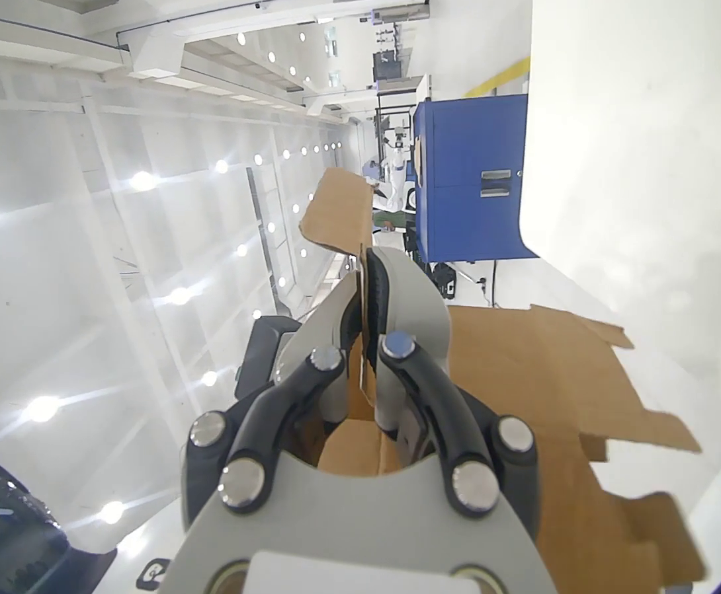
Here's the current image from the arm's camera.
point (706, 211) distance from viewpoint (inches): 10
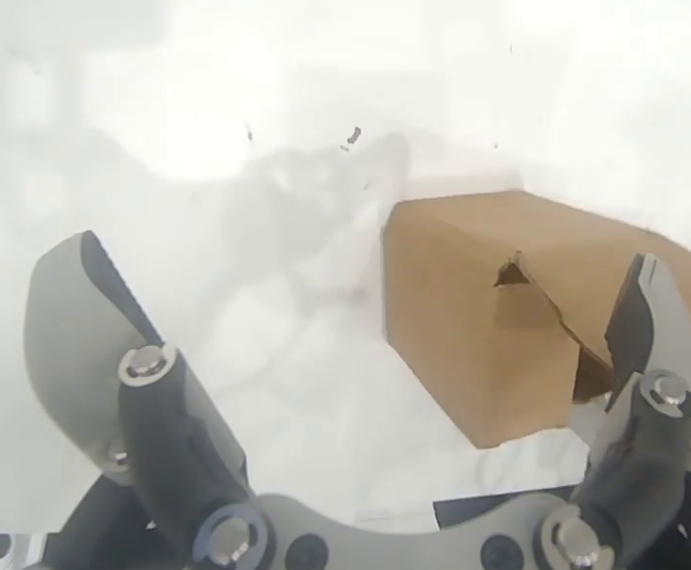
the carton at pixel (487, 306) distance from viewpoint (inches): 6
